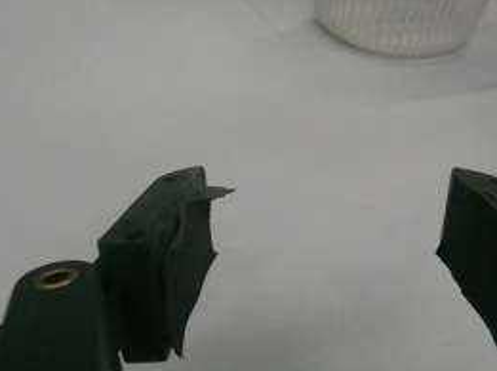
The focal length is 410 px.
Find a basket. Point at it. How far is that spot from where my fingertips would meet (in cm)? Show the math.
Where the fingertips would meet: at (325, 206), depth: about 10.8 cm
Basket: at (402, 21), depth: about 26.7 cm
Ahead = object depth - fingertip depth = 26.7 - 10.8 = 15.9 cm
Right of the fingertips: about 5.7 cm
Down from the fingertips: about -12.7 cm
Distance = sqrt(ahead^2 + right^2 + down^2) = sqrt(15.9^2 + 5.7^2 + (-12.7)^2) = 21.1 cm
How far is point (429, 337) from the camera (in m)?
0.15
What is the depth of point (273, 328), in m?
0.15
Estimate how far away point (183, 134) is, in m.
0.21
